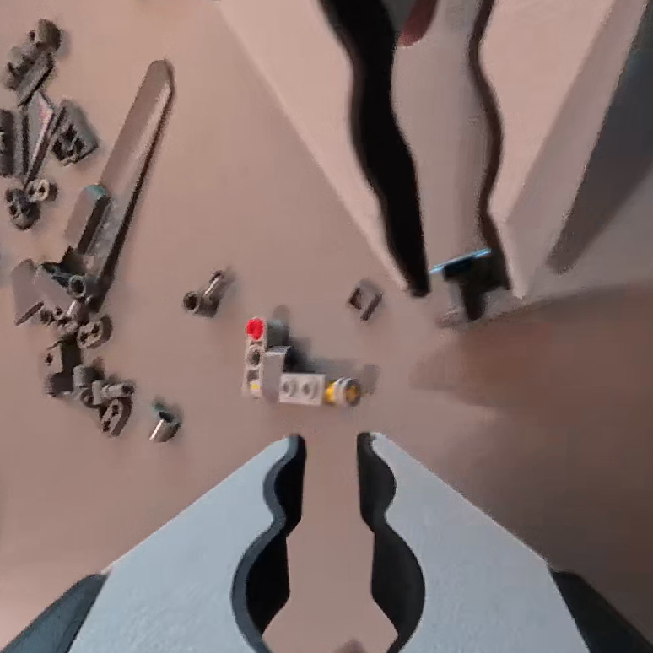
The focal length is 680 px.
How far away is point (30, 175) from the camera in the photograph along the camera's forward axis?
0.294 m

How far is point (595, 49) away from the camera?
11.0cm

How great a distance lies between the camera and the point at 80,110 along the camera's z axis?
28.1cm

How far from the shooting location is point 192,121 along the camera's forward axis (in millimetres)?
241

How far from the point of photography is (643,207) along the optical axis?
0.151 m

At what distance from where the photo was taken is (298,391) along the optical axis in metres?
0.187
